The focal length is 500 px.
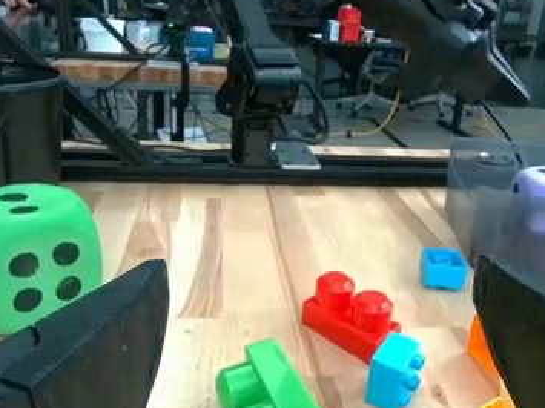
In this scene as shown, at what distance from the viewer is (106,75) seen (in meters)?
1.499

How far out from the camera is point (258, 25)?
1.919 ft

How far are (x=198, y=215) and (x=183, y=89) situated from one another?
3.486 ft

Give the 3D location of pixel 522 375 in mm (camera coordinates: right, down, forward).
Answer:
(45, 31, 88)

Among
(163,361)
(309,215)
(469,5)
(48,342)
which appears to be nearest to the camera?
(48,342)

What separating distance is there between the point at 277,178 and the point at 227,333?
309 millimetres

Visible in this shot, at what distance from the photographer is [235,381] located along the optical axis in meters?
0.271

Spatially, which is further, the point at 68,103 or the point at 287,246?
the point at 68,103

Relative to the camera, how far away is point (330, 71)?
3866mm

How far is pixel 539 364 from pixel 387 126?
398.1 cm

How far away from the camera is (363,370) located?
0.321 meters

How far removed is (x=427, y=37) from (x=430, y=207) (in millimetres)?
236

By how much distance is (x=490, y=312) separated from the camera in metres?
0.099

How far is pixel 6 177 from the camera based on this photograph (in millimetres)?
448

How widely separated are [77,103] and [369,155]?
39.0cm

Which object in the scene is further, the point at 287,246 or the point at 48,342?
the point at 287,246

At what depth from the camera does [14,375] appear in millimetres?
61

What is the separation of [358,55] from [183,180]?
10.980ft

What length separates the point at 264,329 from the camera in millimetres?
355

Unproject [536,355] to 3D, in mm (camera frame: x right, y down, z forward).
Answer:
(45, 26, 84)

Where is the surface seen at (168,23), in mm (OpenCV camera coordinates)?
(-340, -591, 1637)

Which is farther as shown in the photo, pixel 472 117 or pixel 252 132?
pixel 472 117

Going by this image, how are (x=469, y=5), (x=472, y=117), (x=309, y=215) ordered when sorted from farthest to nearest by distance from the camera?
(x=472, y=117) → (x=309, y=215) → (x=469, y=5)
